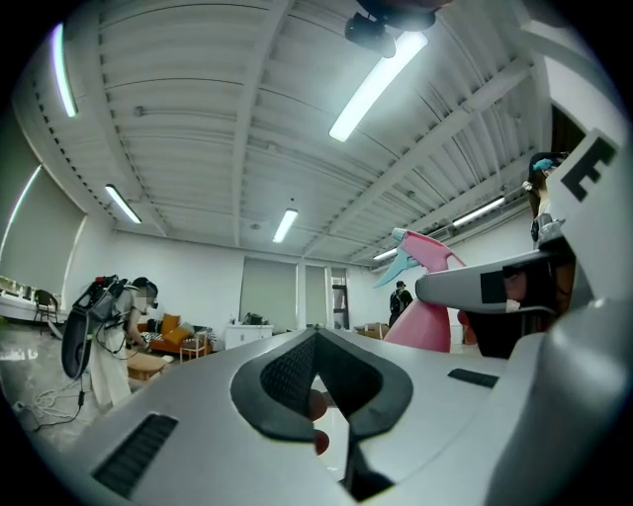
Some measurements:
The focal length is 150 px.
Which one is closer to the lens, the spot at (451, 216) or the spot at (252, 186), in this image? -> spot at (252, 186)
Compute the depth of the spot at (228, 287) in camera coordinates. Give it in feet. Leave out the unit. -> 11.0
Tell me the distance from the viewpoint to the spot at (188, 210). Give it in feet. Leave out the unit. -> 7.8
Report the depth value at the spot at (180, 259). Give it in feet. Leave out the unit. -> 9.6
